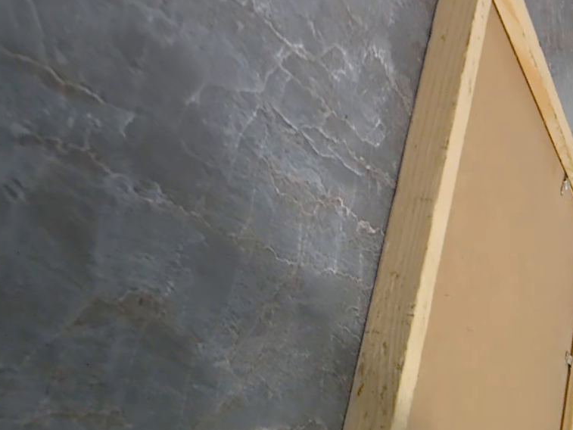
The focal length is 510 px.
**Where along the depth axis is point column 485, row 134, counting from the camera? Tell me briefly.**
Around 0.280 m.

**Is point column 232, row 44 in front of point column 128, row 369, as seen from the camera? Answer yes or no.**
No

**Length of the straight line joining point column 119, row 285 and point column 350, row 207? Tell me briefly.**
Estimated: 0.101 m.

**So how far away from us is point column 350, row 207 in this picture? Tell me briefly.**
Around 0.196 m.

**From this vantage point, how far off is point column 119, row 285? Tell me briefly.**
About 0.121 m from the camera.

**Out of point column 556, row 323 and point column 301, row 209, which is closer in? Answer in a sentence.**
Point column 301, row 209 is the nearer one.

